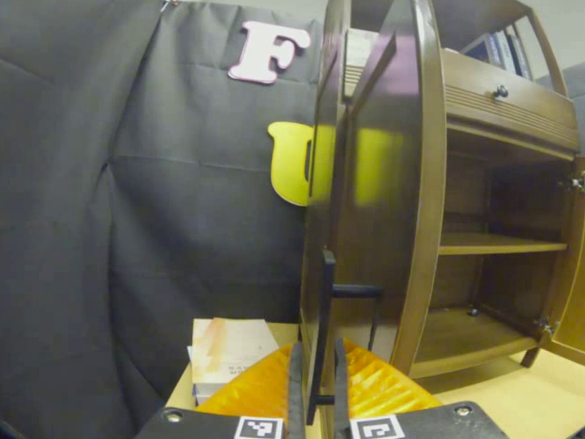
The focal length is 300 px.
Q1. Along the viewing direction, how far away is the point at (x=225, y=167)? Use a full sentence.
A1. The point at (x=225, y=167) is at a depth of 92.3 cm.

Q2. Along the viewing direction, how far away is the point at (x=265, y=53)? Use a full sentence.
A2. The point at (x=265, y=53) is at a depth of 97.2 cm.

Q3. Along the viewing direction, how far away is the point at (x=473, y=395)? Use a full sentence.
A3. The point at (x=473, y=395) is at a depth of 45.7 cm.

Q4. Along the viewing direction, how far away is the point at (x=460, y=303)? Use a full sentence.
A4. The point at (x=460, y=303) is at a depth of 84.3 cm.

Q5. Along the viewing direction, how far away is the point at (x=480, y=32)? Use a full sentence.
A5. The point at (x=480, y=32) is at a depth of 60.2 cm.

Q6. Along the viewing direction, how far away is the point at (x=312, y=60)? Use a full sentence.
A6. The point at (x=312, y=60) is at a depth of 100.9 cm.

